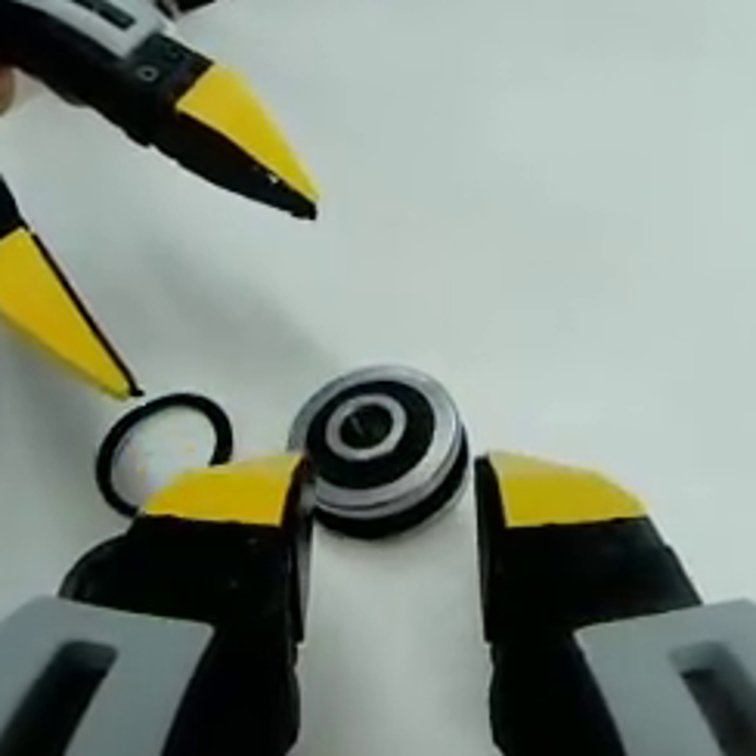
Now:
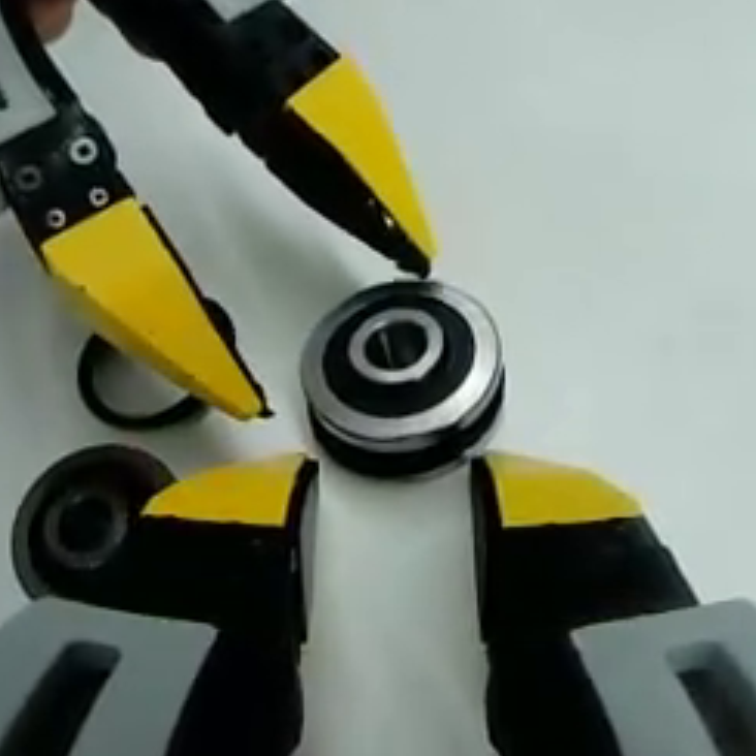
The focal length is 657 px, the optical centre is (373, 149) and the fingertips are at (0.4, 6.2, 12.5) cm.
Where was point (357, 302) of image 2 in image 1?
[328, 391]
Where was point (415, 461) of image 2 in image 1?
[392, 522]
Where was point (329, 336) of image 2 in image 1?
[308, 423]
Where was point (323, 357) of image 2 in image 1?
[305, 441]
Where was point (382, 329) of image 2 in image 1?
[353, 414]
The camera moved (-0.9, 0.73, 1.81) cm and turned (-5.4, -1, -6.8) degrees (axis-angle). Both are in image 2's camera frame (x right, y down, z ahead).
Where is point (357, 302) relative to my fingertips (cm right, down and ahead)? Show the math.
Match in image 1: (328, 391)
Lens distortion: too large to triangulate
Estimated depth ≈ 14.2 cm
Right of the camera = (x − centre x) × depth ÷ focal length = (357 − 373) × 14.2 ÷ 657 = -0.3 cm
Down from the camera = (y − centre y) × depth ÷ focal length = (302 − 149) × 14.2 ÷ 657 = 3.3 cm
Offset = (right, down, depth) − fingertips = (-0.3, 3.3, 14.2) − (0.4, 6.2, 12.5) = (-0.7, -2.9, 1.7) cm
Between the fingers? no
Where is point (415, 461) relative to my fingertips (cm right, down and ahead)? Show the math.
Match in image 1: (392, 522)
Lens distortion: too large to triangulate
Estimated depth ≈ 11.9 cm
Right of the camera ≈ 0.8 cm
Down from the camera ≈ 6.1 cm
Offset = (right, down, depth) − fingertips = (0.8, 6.1, 11.9) − (0.4, 6.2, 12.5) = (0.4, -0.1, -0.6) cm
Between the fingers? yes
